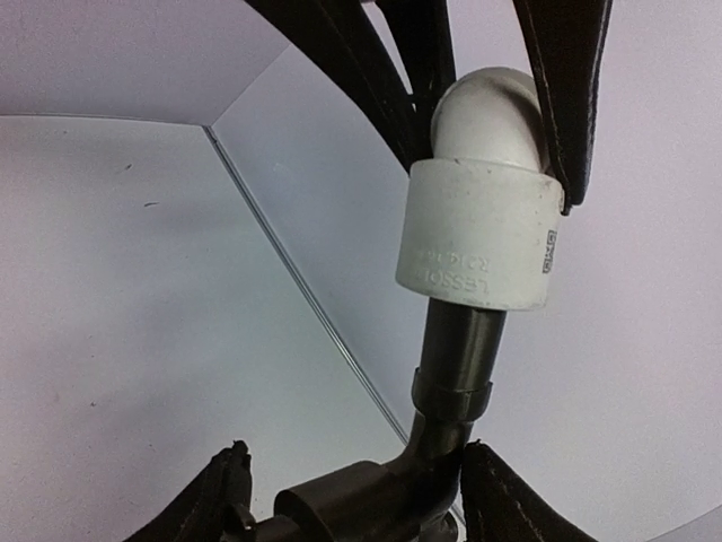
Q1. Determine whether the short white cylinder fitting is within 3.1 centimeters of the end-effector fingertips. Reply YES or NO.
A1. NO.

